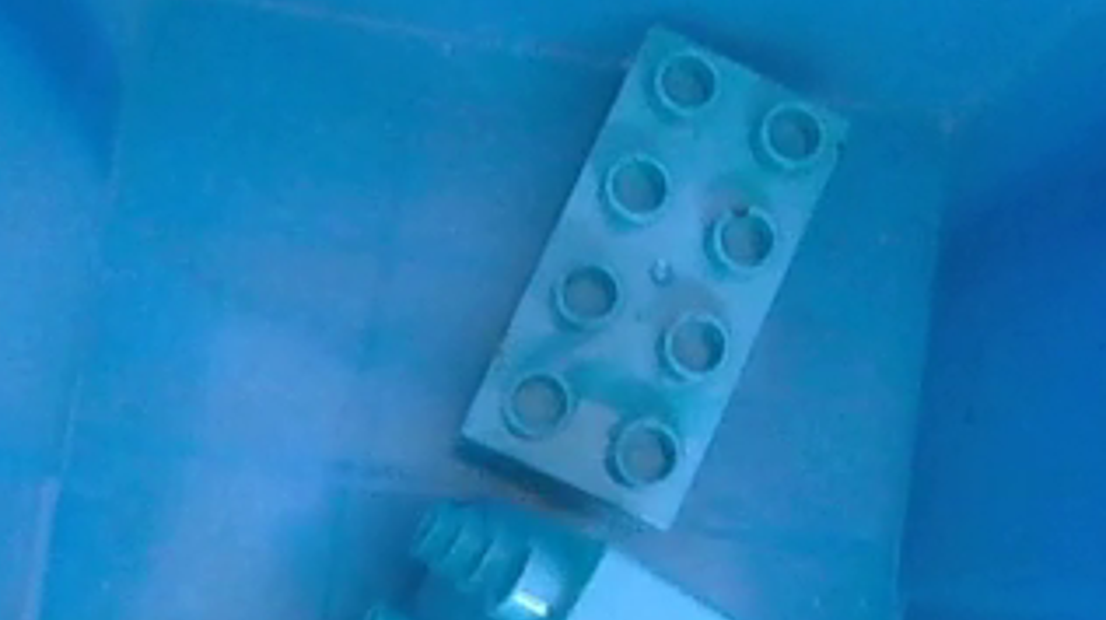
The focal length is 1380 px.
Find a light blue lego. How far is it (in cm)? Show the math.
Position in the image: (680, 225)
Edge pixels: (563, 482), (752, 76)
Size in the image = √((752 - 563)² + (482 - 76)²) = 448 px
Real size ≈ 6.4 cm
Depth = focal length × real size / size in the image = 1380 × 6.4 / 448 = 19.7 cm
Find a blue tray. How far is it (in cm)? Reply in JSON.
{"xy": [89, 40], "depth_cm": 18.2}
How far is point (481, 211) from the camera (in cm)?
20.4
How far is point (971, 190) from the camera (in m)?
0.202
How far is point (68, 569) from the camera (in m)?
0.197
